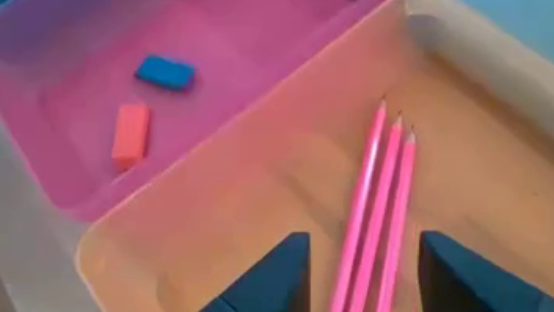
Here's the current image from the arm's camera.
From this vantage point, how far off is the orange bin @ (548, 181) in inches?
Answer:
About 11.6 in.
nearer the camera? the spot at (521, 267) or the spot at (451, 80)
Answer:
The spot at (521, 267).
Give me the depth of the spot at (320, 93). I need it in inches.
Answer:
About 12.7 in.
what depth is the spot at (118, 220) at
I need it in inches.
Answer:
About 11.0 in.
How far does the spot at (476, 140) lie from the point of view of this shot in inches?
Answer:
About 12.5 in.
